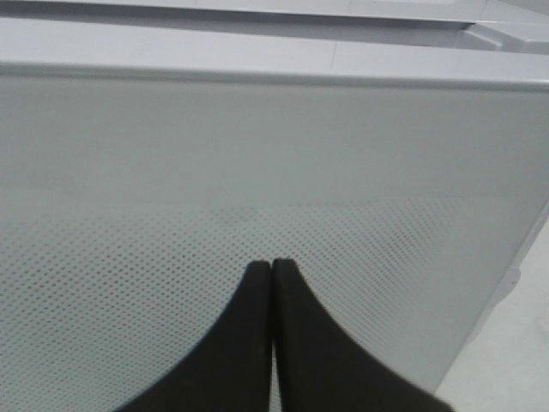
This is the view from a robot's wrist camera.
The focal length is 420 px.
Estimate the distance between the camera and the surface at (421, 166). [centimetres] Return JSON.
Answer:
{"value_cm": 16.4}
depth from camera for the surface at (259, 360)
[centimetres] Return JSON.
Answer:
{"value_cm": 7.3}
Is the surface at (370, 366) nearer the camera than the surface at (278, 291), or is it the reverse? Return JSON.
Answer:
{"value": "surface at (370, 366)"}
